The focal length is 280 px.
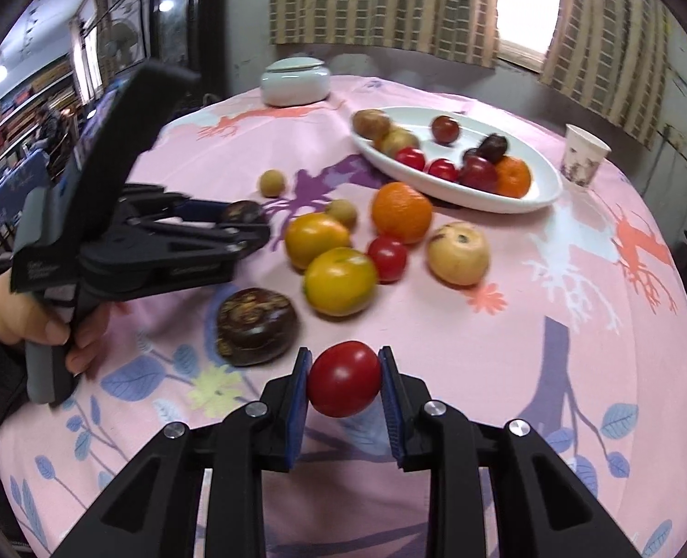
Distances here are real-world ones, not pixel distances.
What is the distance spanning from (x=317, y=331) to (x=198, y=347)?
74 millimetres

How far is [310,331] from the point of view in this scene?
16.1cm

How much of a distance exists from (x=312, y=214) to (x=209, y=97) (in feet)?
4.352

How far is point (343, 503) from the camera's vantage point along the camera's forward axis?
0.100 m

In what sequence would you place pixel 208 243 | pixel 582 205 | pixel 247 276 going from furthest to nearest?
pixel 582 205 > pixel 247 276 > pixel 208 243

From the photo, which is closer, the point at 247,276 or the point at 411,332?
the point at 411,332

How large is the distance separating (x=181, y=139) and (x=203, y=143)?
0.064 metres

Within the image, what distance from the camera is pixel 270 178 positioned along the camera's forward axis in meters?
0.240

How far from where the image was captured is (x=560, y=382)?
132 mm

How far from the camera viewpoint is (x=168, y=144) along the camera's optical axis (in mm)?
354

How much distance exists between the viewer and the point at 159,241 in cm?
11.3

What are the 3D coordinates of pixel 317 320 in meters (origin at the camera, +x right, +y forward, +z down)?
(-0.016, 0.166, 0.025)

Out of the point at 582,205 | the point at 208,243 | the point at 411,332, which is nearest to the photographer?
the point at 208,243

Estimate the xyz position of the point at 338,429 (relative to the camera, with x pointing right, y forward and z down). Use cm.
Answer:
(-0.3, 12.5, 7.4)

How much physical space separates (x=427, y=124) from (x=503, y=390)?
0.364m

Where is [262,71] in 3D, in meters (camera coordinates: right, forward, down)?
(-0.410, 1.100, -1.046)

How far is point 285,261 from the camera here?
0.198 metres

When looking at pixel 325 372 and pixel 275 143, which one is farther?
pixel 275 143

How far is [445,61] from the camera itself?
757 millimetres

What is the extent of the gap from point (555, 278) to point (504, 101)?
944mm

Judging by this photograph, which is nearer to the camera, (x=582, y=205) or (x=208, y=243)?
(x=208, y=243)

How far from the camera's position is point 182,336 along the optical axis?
155mm

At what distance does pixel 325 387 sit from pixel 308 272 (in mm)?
73
